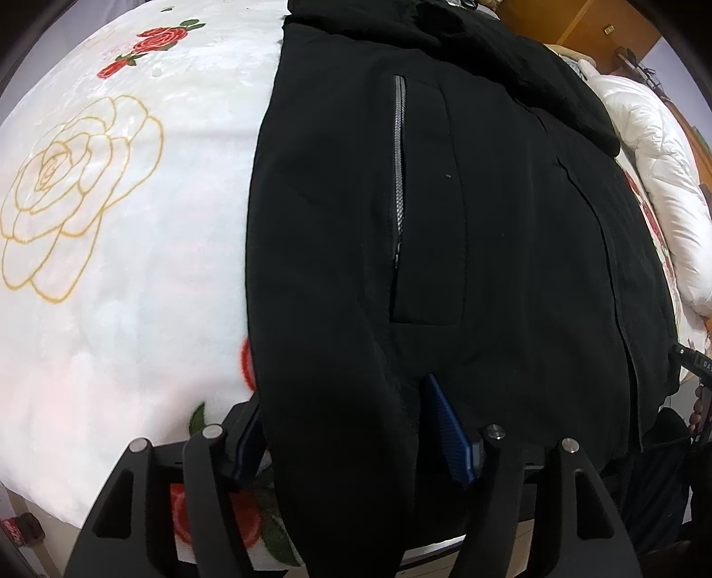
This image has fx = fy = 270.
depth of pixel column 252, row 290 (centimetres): 9.8
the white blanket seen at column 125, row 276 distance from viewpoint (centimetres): 10.2
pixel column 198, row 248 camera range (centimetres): 11.5
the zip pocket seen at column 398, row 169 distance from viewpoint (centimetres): 12.0
